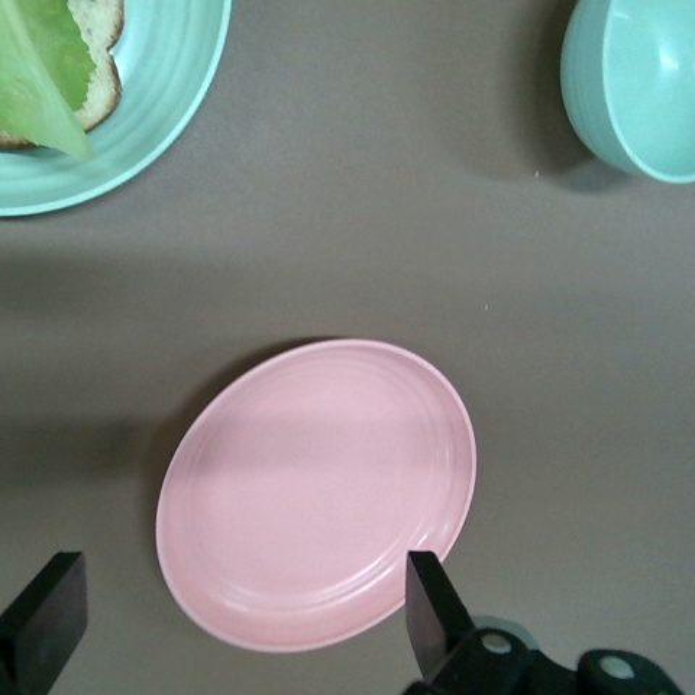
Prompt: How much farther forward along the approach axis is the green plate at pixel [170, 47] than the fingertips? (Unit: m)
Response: The green plate at pixel [170, 47]: 0.097 meters.

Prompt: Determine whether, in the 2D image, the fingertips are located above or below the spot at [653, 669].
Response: The fingertips appear above the spot at [653, 669] in the 2D image.

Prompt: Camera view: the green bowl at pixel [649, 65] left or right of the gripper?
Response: Right for the green bowl at pixel [649, 65].

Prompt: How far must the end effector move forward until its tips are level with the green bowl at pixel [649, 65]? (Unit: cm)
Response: 18.2 centimeters forward.

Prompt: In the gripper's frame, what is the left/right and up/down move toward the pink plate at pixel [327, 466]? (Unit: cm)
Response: In gripper coordinates, pointing the fingers straight at the pink plate at pixel [327, 466] calls for a shift of 3.7 centimeters to the right and 2.2 centimeters down.

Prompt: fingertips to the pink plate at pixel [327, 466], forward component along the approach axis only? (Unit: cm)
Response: 17.4 centimeters in the pointing direction.

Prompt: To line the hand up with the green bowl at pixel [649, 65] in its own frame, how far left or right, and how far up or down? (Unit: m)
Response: The alignment correction needed for the green bowl at pixel [649, 65] in the gripper's own frame is 0.225 meters to the right and 0.216 meters up.

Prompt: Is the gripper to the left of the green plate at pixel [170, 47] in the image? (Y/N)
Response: N

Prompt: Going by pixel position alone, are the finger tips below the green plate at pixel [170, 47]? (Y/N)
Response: Y.

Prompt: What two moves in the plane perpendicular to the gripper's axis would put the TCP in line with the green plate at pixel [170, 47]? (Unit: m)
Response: It's 0.039 meters to the left and 0.189 meters up.

